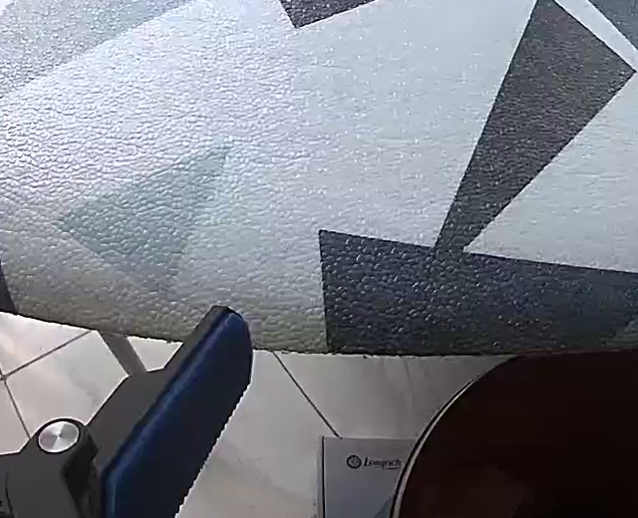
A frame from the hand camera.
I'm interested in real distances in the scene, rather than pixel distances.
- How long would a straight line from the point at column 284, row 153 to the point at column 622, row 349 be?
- Approximately 129 millimeters.
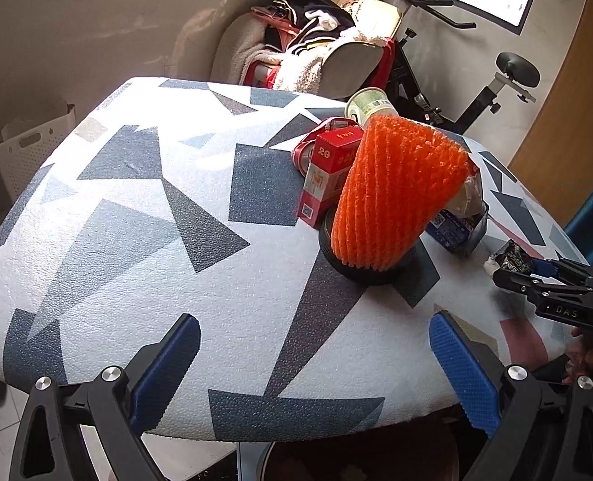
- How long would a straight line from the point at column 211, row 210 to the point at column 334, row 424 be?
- Approximately 211 millimeters.
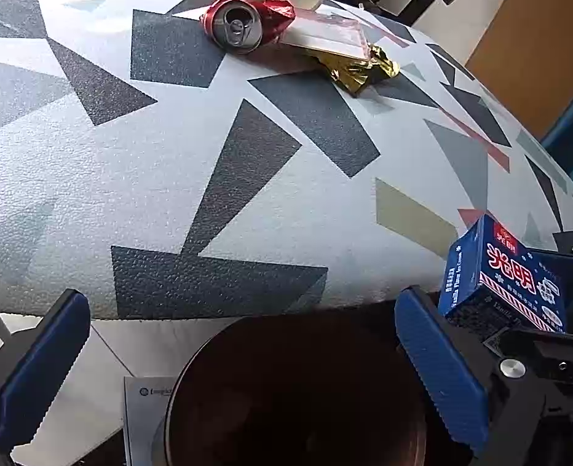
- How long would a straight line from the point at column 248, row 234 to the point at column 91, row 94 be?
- Approximately 150 millimeters.
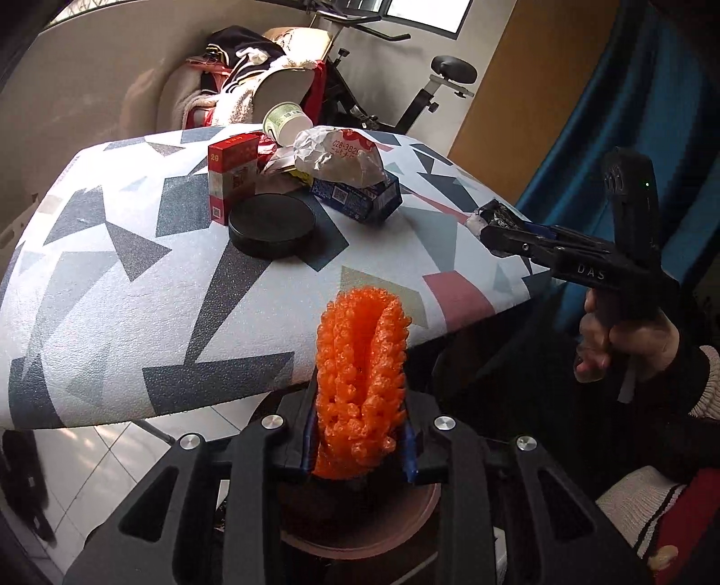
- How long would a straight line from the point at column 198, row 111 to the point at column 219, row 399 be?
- Approximately 1052 millimeters.
